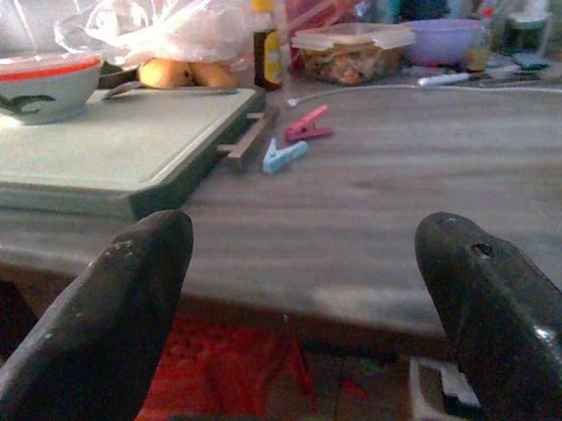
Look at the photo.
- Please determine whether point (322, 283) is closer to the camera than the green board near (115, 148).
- Yep.
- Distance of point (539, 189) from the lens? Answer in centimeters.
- 23.7 centimeters.
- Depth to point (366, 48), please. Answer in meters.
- 0.475 meters.
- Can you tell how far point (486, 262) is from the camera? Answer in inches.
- 2.8 inches.
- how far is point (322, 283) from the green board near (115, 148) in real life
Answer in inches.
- 8.8 inches.
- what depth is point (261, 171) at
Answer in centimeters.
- 28.3 centimeters.
